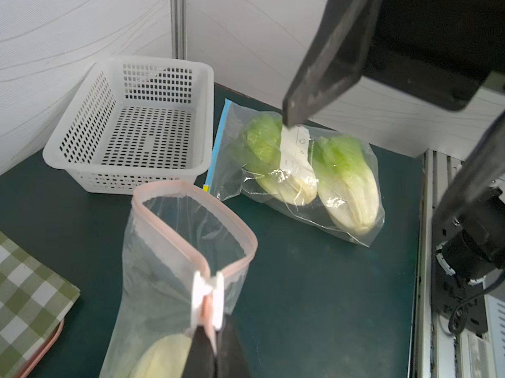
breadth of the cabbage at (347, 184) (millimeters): 95
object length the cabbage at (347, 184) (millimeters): 169
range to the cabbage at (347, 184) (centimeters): 47.3
